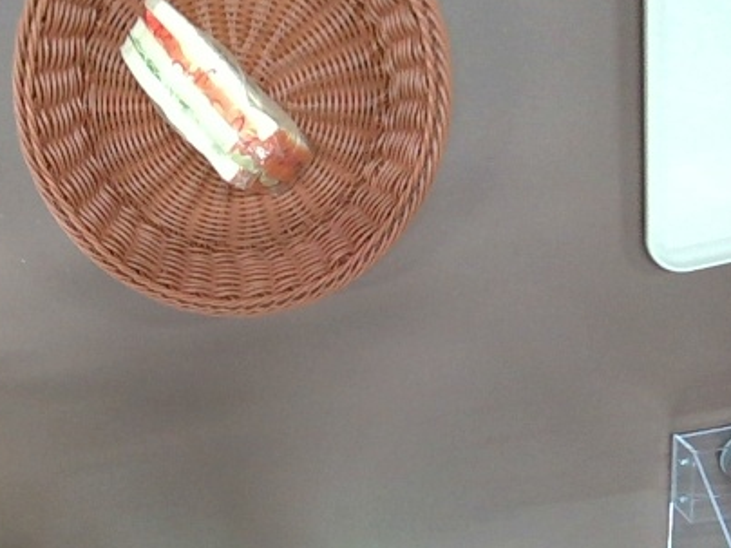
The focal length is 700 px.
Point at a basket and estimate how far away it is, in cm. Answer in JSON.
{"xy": [324, 11], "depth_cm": 48.5}
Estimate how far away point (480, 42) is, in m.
0.506
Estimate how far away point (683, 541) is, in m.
0.688
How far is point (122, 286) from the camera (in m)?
0.582
